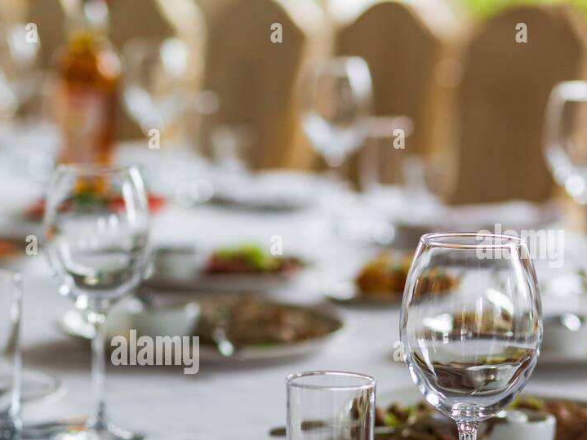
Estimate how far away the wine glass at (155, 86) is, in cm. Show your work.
Opposite edges: (145, 39), (145, 134)
True size ≈ 20.4 cm
Apparent size = 134 − 39 = 95 px
Focal length ≈ 1350 px
Distance from the camera = focal length × true size ÷ apparent size = 1350 × 20.4 ÷ 95 = 289.9 cm
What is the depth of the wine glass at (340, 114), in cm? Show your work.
Opposite edges: (336, 56), (336, 172)
True size ≈ 21.8 cm
Apparent size = 172 − 56 = 116 px
Distance from the camera = focal length × true size ÷ apparent size = 1350 × 21.8 ÷ 116 = 253.7 cm
